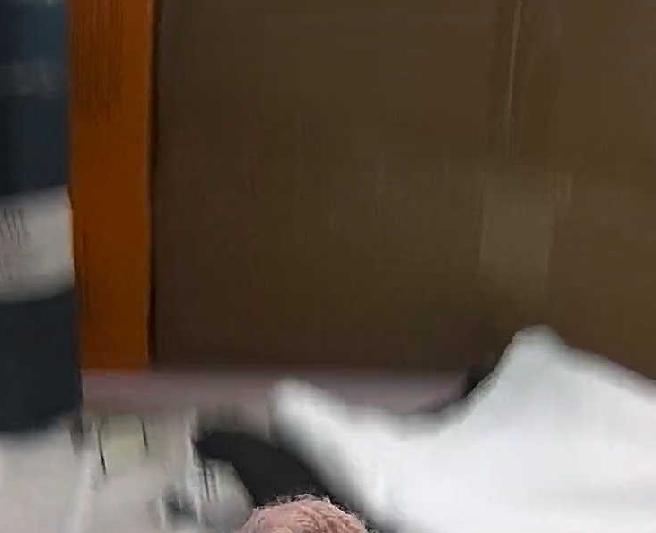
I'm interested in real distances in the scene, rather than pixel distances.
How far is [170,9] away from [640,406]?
31.3 centimetres

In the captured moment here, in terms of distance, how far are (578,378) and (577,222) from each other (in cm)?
11.2

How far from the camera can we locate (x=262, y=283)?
1.267ft

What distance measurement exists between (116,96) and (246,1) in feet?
0.28

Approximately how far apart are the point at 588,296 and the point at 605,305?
14mm

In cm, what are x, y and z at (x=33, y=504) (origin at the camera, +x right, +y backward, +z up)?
(-11.8, -23.8, -9.3)

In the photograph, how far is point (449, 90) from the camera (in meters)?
0.36

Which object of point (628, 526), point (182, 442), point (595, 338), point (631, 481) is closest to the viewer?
point (628, 526)

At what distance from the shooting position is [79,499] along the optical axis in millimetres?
244

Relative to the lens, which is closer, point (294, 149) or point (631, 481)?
point (631, 481)

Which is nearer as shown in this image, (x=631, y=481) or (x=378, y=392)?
(x=631, y=481)

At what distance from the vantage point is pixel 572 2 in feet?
1.16

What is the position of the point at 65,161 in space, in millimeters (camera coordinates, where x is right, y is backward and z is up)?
(-119, -293, 52)

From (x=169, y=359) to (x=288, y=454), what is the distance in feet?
0.64

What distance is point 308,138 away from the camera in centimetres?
36.7

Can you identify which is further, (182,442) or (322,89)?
(322,89)

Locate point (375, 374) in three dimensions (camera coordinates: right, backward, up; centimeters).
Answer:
(2.9, -40.6, -6.5)

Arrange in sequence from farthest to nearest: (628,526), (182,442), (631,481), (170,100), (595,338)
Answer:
(595,338) → (170,100) → (182,442) → (631,481) → (628,526)

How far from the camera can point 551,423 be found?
0.921 ft

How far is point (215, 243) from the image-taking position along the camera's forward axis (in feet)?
1.24

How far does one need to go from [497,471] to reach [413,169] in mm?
192

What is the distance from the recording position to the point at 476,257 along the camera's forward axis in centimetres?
39.0

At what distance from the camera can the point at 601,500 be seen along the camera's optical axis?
0.707ft
